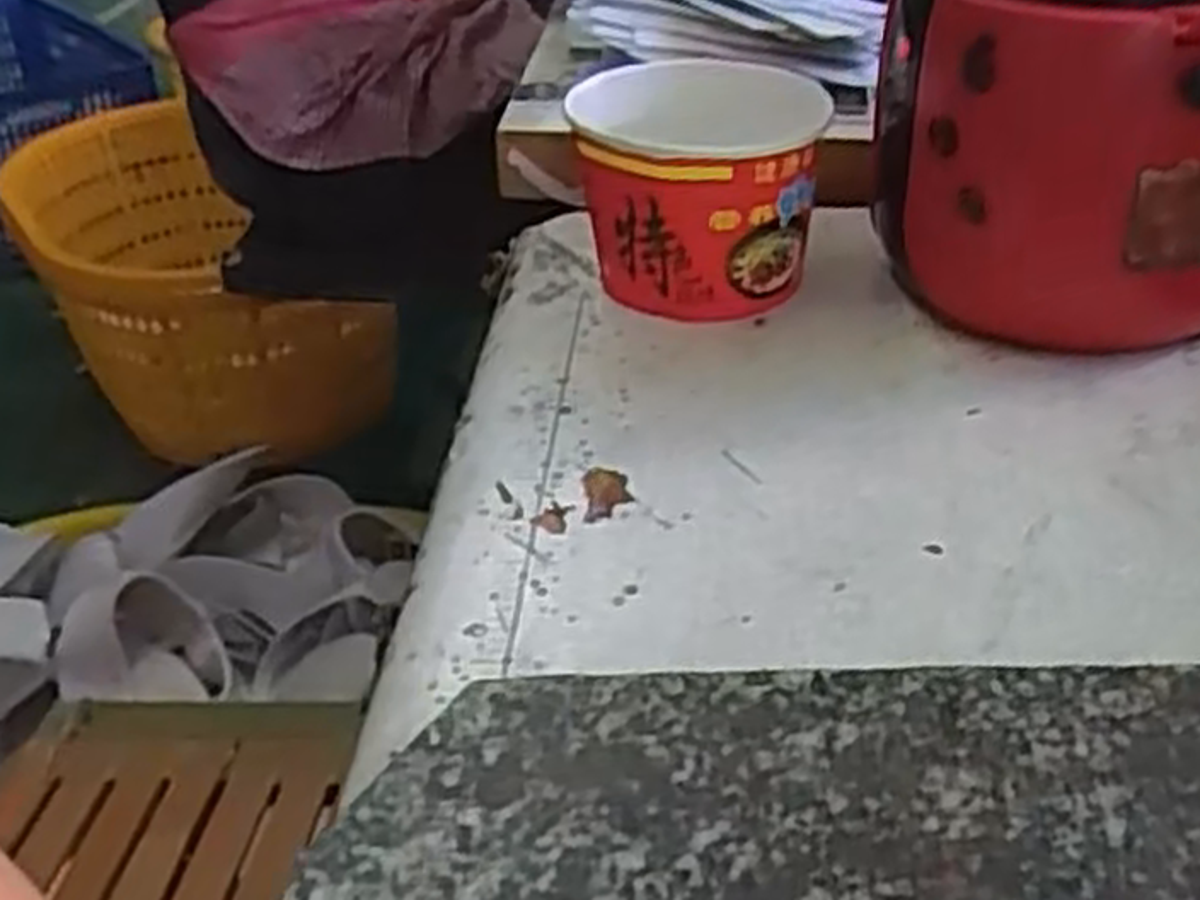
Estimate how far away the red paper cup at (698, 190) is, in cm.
64.9
